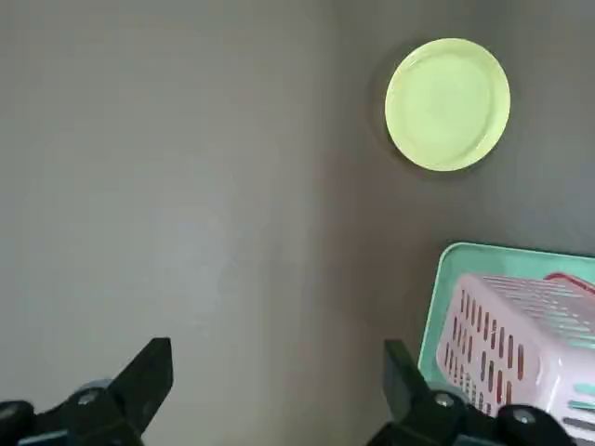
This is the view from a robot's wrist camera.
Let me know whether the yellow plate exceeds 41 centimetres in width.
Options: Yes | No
No
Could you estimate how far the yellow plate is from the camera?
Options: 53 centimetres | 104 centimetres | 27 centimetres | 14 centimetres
53 centimetres
